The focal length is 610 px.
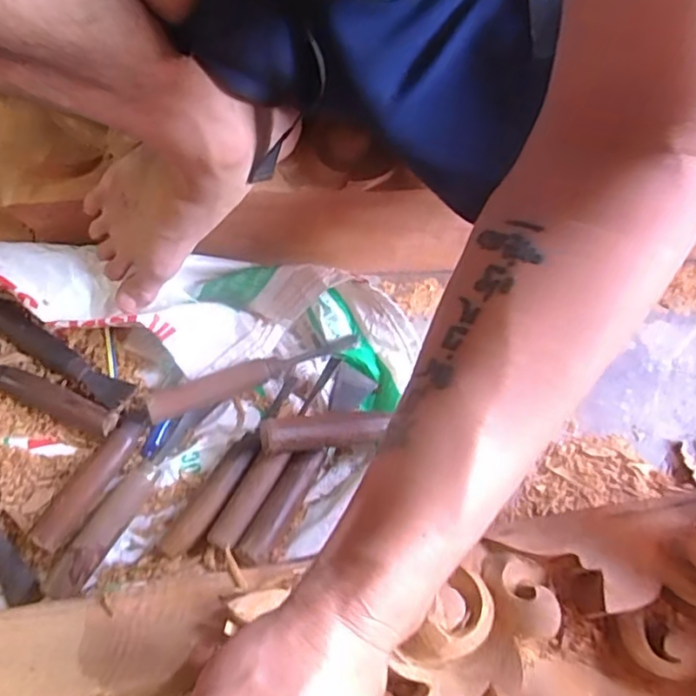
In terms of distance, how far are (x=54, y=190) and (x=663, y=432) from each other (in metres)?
0.61

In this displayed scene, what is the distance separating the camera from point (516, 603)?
0.40m

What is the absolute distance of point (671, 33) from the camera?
0.20 m

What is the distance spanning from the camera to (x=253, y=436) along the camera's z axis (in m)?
0.56

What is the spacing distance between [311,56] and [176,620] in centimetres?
35.7

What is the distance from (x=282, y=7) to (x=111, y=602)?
370mm

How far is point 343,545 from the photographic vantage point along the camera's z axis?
0.24m

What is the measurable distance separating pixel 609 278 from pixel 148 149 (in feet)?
1.20

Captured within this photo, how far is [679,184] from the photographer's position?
0.23m

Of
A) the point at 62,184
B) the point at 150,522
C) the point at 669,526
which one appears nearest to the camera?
the point at 669,526

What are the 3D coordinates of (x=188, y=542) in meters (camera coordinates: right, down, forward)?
(-0.136, 0.163, 0.504)

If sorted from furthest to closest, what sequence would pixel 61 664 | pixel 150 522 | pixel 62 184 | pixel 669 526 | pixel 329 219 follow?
pixel 329 219, pixel 150 522, pixel 62 184, pixel 669 526, pixel 61 664

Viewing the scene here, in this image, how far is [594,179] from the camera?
237 mm

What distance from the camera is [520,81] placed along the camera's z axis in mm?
388

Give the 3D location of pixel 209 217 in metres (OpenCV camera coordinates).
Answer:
(-0.109, -0.102, 0.461)

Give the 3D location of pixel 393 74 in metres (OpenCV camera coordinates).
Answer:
(0.028, -0.179, 0.396)

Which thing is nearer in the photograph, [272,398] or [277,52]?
[277,52]

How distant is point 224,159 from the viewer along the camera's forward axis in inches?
16.20

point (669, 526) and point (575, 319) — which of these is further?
point (669, 526)

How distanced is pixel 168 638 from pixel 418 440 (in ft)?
0.75

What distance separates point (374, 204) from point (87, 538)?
39.4 cm

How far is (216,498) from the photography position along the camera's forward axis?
525 mm

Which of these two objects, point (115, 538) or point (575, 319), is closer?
point (575, 319)
